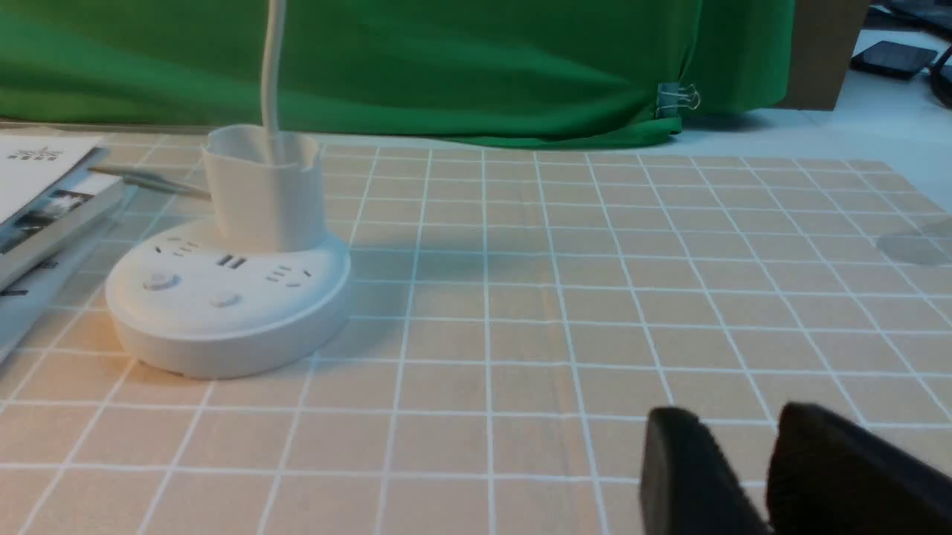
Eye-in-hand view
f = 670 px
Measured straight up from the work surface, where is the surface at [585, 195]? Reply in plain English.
Its height is 0.0 centimeters.

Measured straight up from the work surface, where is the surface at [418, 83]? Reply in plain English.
Its height is 4.8 centimeters.

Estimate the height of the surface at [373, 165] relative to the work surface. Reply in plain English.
Its height is 0.0 centimeters.

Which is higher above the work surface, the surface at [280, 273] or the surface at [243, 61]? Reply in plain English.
The surface at [243, 61] is higher.

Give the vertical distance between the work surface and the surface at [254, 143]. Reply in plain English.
Its height is 8.4 centimeters.

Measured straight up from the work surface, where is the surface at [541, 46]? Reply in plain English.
Its height is 8.5 centimeters.

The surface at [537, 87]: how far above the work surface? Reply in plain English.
It's 4.9 centimeters up.

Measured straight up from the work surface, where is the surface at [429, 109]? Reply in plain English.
It's 2.4 centimeters up.

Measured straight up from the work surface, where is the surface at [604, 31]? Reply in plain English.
It's 10.0 centimeters up.

